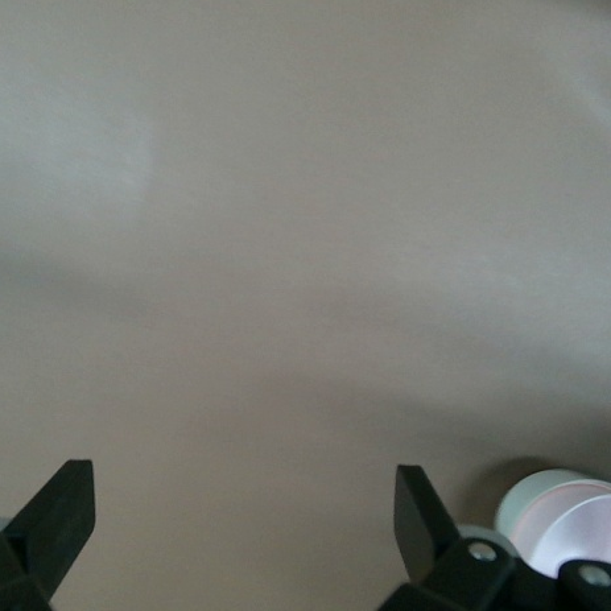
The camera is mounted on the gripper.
Could you tell me how far to the left or right the pink bowl seen at [593, 531] is from the fingers?

0.254 m right.

how far the white bowl seen at [525, 502] from gripper fingers

The gap is 0.351 m.

State the up/down offset of the pink bowl seen at [593, 531] from the gripper's pointing line in the end effector's frame.

The pink bowl seen at [593, 531] is 0.136 m down.

What is the projected distance from the fingertips to the pink bowl seen at [593, 531] along the approach direction?

It's 0.217 m.

